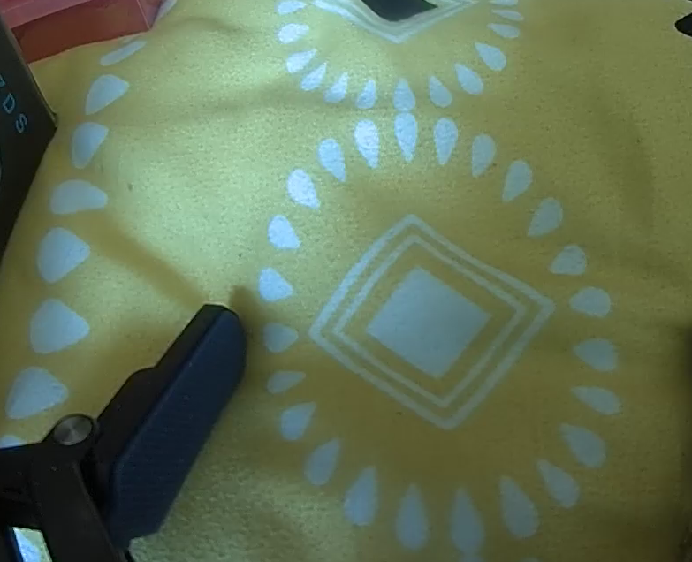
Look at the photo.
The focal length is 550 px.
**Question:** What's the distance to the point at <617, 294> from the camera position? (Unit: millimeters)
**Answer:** It's 93mm away.

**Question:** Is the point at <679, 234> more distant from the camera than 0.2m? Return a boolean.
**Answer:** false

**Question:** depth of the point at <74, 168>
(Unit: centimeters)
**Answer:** Maybe 13.7cm.

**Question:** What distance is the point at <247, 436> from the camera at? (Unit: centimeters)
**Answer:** 9.6cm, roughly.

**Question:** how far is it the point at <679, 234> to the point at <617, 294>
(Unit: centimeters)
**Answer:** About 2.0cm apart.

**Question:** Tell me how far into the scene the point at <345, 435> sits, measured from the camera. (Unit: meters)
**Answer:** Approximately 0.093m.

